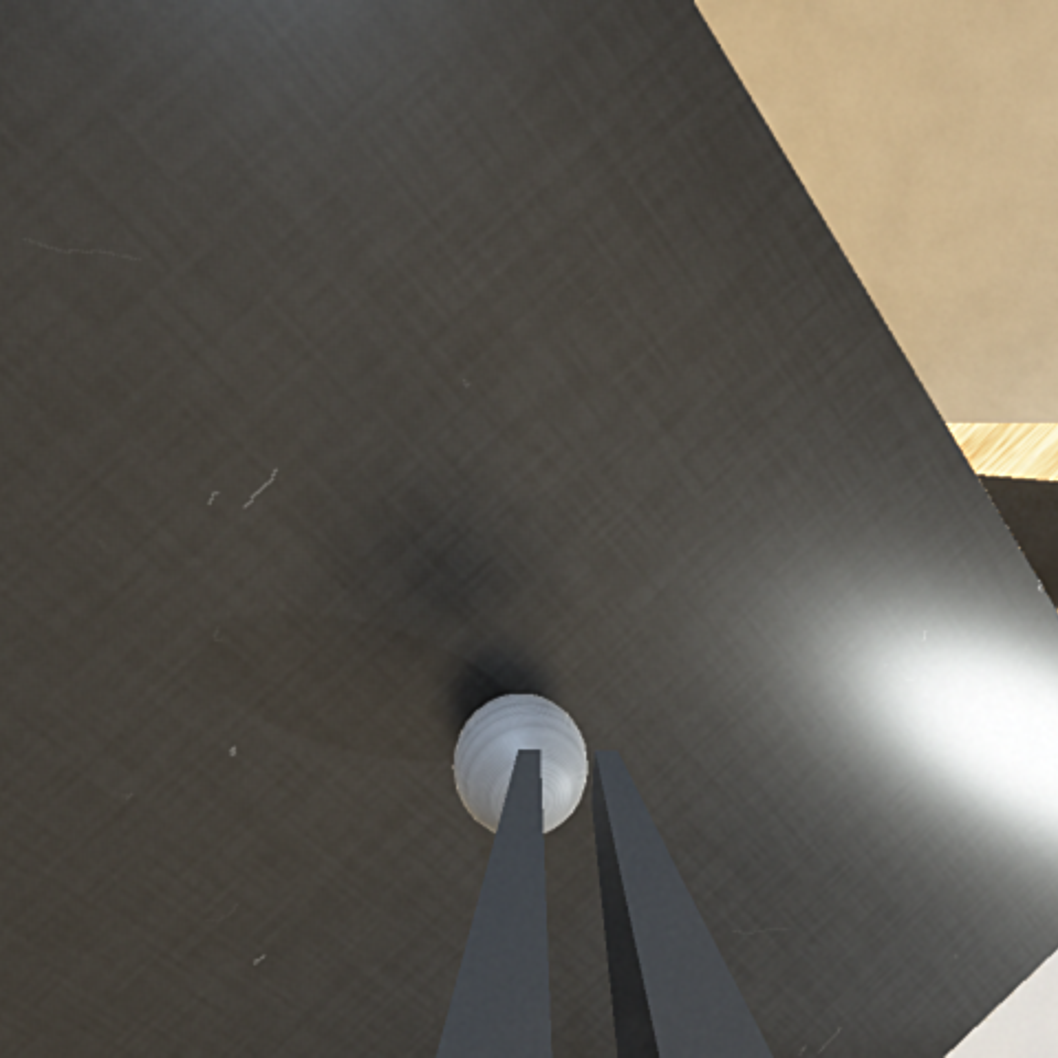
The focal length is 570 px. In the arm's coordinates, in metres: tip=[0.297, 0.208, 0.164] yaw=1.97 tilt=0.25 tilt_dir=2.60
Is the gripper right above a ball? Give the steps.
Ball: at (497, 754)
Spot straight below the gripper: (516, 663)
Gap right in the picture: about -0.013 m
Gap up in the picture: about -0.012 m
Picture right, in the arm's axes = (cos(yaw), sin(yaw)) = (cos(1.97), sin(1.97)) = (-0.389, 0.921)
Picture up, in the arm's axes = (-sin(yaw), cos(yaw)) = (-0.921, -0.389)
Move = gap right * picture right + gap up * picture up = -0.013 * (-0.389, 0.921) + (-0.012) * (-0.921, -0.389) = (0.016, -0.007) m
Goal = tip + move = (0.297, 0.208) + (0.016, -0.007) = (0.313, 0.201) m
Length of the move = sqrt(0.016^2 + (-0.007)^2) = 0.017 m
Lined up (within 0.02 m)? 0.017 < 0.02, so yes
